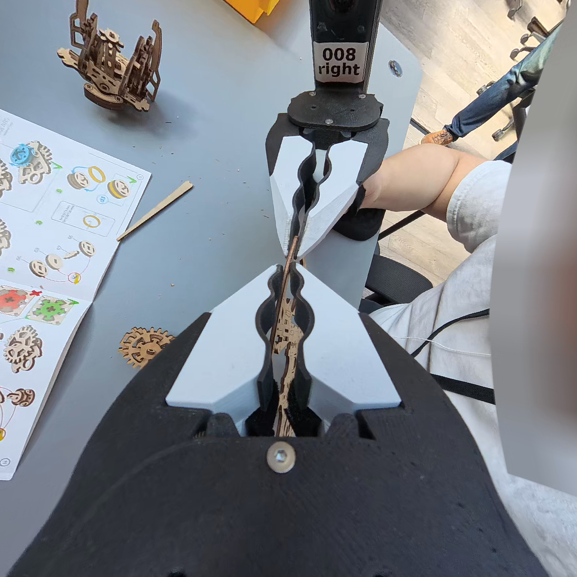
- closer to camera: the gear assembly seen at [143, 345] or the wooden stick seen at [156, 210]?
- The gear assembly
- How much distance lies between the partly built wooden model seen at [112, 62] and the wooden stick seen at [156, 210], point to point in cm?
- ~13.4 cm
- Need the farther of the grey table seen at [203, 125] and the instruction sheet seen at [46, 265] from the camera.
- The grey table
- The gear assembly seen at [143, 345] is how far from the grey table seen at [203, 125] in cm?
- ~27.3 cm
- Please give distance of pixel [325, 34] from pixel [493, 59]. (in cm)
- ~329.7 cm
- Is pixel [546, 574] or is pixel [328, 238] the farther one from the camera?
- Pixel [328, 238]
